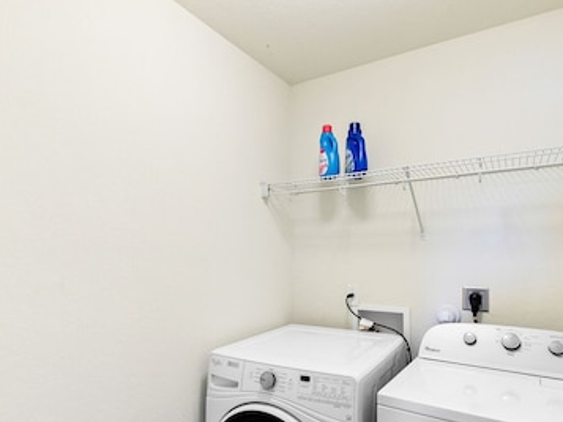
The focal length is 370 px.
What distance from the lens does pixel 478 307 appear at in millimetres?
1657

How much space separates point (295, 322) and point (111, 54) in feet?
5.36

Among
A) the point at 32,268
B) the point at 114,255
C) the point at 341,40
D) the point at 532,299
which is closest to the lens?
the point at 32,268

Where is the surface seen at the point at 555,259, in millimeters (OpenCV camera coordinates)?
(1183, 217, 1559)

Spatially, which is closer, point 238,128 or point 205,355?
point 205,355

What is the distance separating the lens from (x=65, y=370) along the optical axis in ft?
3.69

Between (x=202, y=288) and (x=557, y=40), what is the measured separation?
6.16 ft

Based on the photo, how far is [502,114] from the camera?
1.75m

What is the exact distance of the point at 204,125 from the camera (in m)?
1.75

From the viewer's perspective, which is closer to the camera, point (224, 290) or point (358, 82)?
point (224, 290)

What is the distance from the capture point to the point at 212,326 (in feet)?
5.47

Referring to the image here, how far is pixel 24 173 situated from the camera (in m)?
1.11

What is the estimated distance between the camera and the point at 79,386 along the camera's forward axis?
1153 millimetres

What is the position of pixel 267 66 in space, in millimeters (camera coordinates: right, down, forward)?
(-75, -790, 2223)

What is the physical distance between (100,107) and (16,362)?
838mm

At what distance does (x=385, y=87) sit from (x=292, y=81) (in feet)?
1.95

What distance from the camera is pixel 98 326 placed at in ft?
4.03

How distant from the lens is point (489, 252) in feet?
5.53

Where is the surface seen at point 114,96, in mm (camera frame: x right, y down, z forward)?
(-582, -386, 1384)

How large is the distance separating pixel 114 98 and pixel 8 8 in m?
0.35

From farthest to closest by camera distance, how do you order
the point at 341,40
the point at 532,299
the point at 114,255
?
the point at 341,40 → the point at 532,299 → the point at 114,255

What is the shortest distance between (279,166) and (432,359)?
4.42 feet

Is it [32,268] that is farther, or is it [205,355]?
[205,355]
